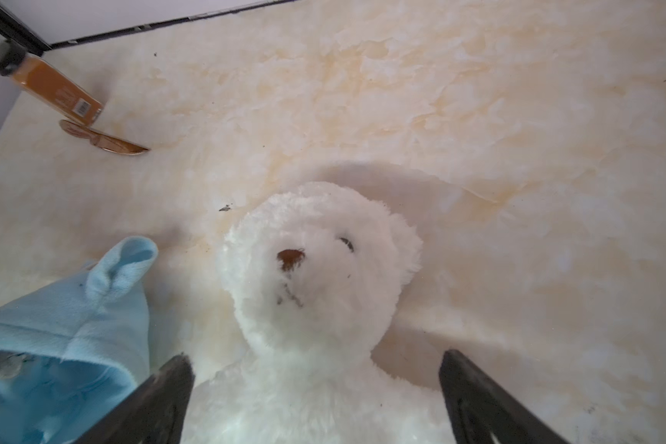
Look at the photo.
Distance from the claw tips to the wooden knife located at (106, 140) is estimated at forty-four centimetres.
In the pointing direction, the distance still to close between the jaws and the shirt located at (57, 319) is eight centimetres.
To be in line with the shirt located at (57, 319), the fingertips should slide nineteen centimetres left.
